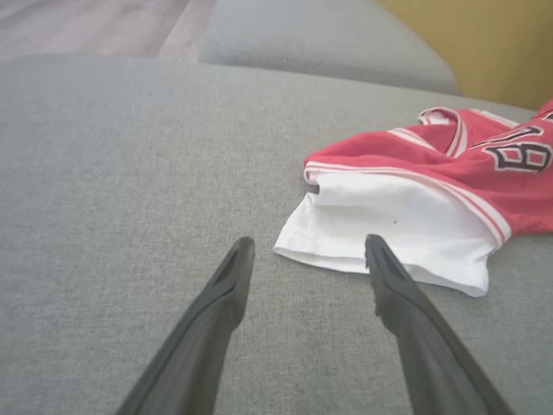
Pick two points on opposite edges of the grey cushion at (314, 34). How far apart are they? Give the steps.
True size ≈ 52.0 cm
Edges: (209, 21), (431, 49)
Size in the image = √((431 - 209)² + (49 - 21)²) = 224 px
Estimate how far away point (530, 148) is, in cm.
20.9
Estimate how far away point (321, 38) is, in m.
0.549
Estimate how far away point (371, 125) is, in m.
0.287
